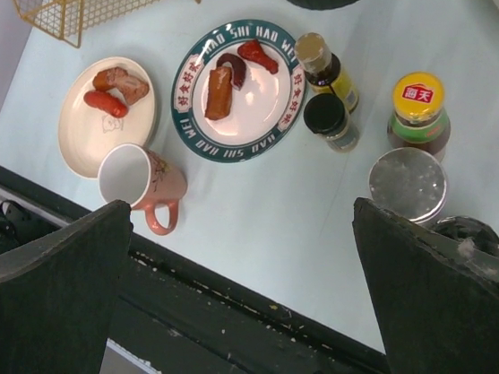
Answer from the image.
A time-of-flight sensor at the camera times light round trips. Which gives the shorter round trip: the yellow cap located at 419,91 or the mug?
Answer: The yellow cap.
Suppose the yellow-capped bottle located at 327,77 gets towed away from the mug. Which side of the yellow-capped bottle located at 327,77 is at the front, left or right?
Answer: Right.
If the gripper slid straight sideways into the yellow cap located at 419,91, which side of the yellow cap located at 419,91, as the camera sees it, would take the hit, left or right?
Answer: Left.
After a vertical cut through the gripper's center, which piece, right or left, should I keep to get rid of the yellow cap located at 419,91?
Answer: Left.
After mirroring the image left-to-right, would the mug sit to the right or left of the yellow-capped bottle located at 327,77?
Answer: Right.
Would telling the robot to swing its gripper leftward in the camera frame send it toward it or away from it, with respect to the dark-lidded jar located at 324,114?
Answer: Away from it.
